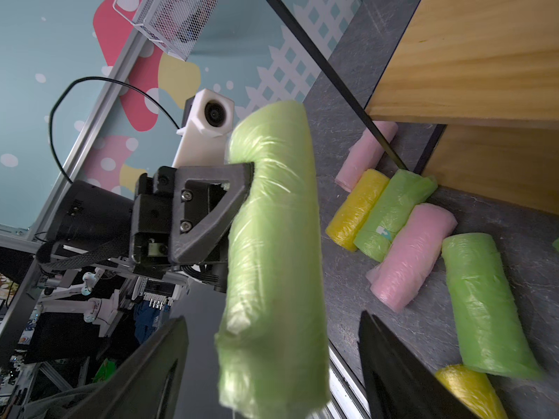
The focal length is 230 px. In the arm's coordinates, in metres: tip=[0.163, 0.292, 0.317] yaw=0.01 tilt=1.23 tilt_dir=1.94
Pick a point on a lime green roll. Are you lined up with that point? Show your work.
Lime green roll: at (273, 253)
Going straight down, the gripper lands at: (270, 336)
Error right in the picture ≈ 0.013 m
Error up in the picture ≈ 0.026 m
Picture right, in the arm's axes = (cos(yaw), sin(yaw)) = (cos(0.01), sin(0.01)) = (1.000, 0.010)
Picture up, in the arm's axes = (-sin(yaw), cos(yaw)) = (-0.010, 1.000)
Move = error right * picture right + error up * picture up = 0.013 * (1.000, 0.010) + 0.026 * (-0.010, 1.000) = (0.013, 0.026) m
Goal = tip + move = (0.163, 0.292) + (0.013, 0.026) = (0.176, 0.318) m
Length of the move = sqrt(0.013^2 + 0.026^2) = 0.029 m
Lined up (within 0.02 m)? 0.029 >= 0.02, so no
